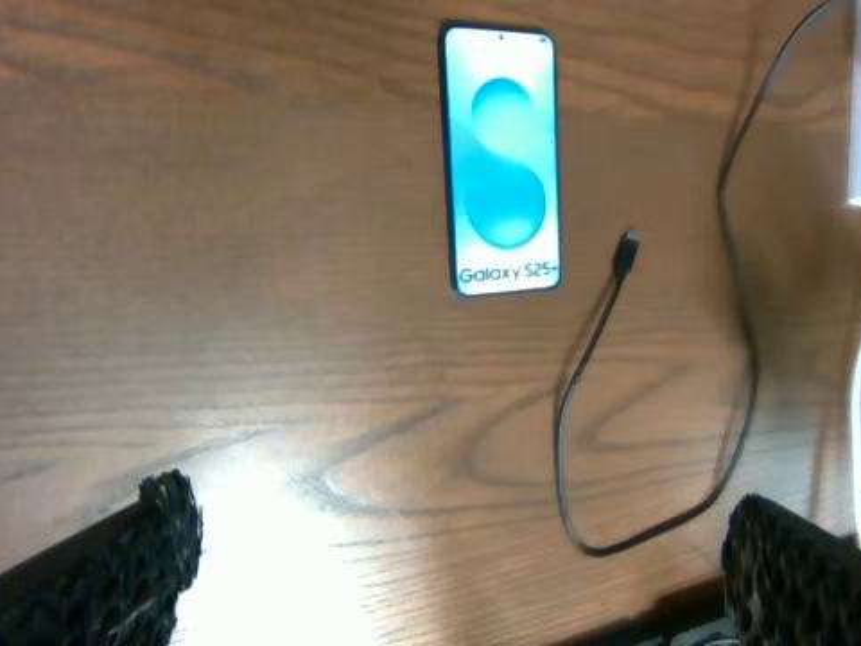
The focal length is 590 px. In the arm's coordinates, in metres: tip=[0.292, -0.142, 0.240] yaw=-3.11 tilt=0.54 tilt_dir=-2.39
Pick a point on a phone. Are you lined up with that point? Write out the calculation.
Phone: pixel (499, 60)
Where the gripper would land: (273, 337)
Gap right in the picture ≈ 0.131 m
Gap up in the picture ≈ 0.161 m
Picture right, in the arm's axes = (cos(yaw), sin(yaw)) = (cos(-3.11), sin(-3.11)) = (-1.000, -0.032)
Picture up, in the arm's axes = (-sin(yaw), cos(yaw)) = (0.032, -1.000)
Move = gap right × picture right + gap up × picture up = 0.131 × (-1.000, -0.032) + 0.161 × (0.032, -1.000) = (-0.126, -0.165) m
Target = tip + move = (0.292, -0.142) + (-0.126, -0.165) = (0.166, -0.307) m
Length of the move = √((-0.126)² + (-0.165)²) = 0.208 m
Lined up (within 0.02 m)? 0.208 ≥ 0.02, so no
